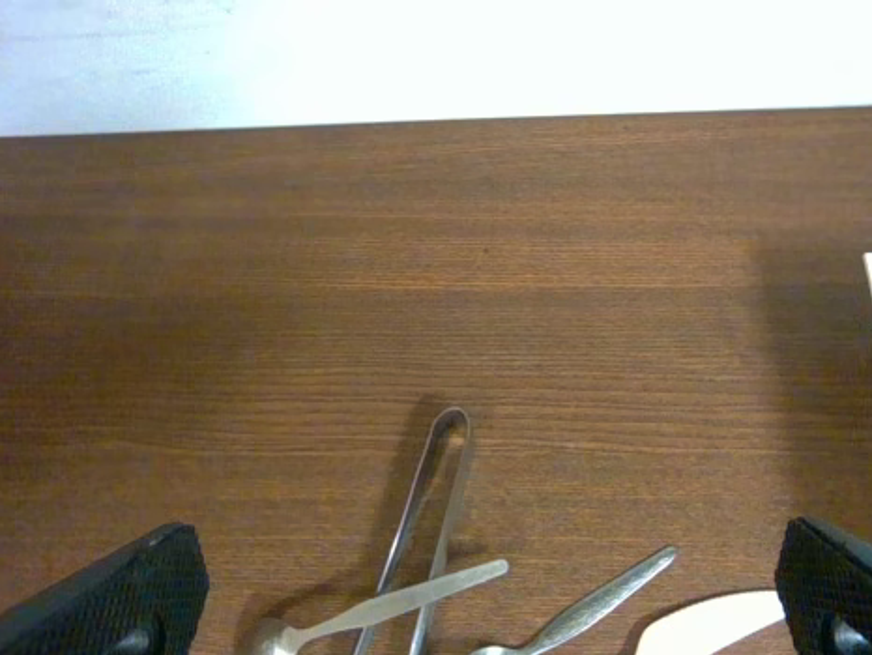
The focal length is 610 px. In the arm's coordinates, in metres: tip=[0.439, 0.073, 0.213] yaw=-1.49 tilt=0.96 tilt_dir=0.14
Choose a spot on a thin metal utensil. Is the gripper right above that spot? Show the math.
Thin metal utensil: at (450, 418)
Where the gripper would land: (528, 631)
Offset right in the image ~ -0.042 m
Offset up in the image ~ 0.108 m
Image right, in the arm's axes = (cos(yaw), sin(yaw)) = (cos(-1.49), sin(-1.49)) = (0.081, -0.997)
Image up, in the arm's axes = (-sin(yaw), cos(yaw)) = (0.997, 0.081)
Move = offset right * image right + offset up * image up = -0.042 * (0.081, -0.997) + 0.108 * (0.997, 0.081) = (0.104, 0.051) m
Goal = tip + move = (0.439, 0.073) + (0.104, 0.051) = (0.543, 0.124) m
Distance to move = sqrt(0.104**2 + 0.051**2) = 0.116 m
Lined up (within 0.02 m)? 0.116 >= 0.02, so no
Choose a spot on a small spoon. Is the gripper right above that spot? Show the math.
Small spoon: at (395, 605)
Where the gripper would land: (528, 631)
Offset right in the image ~ -0.061 m
Offset up in the image ~ 0.010 m
Image right, in the arm's axes = (cos(yaw), sin(yaw)) = (cos(-1.49), sin(-1.49)) = (0.081, -0.997)
Image up, in the arm's axes = (-sin(yaw), cos(yaw)) = (0.997, 0.081)
Move = offset right * image right + offset up * image up = -0.061 * (0.081, -0.997) + 0.010 * (0.997, 0.081) = (0.005, 0.062) m
Goal = tip + move = (0.439, 0.073) + (0.005, 0.062) = (0.444, 0.135) m
Distance to move = sqrt(0.005**2 + 0.062**2) = 0.062 m
Lined up (within 0.02 m)? 0.062 >= 0.02, so no
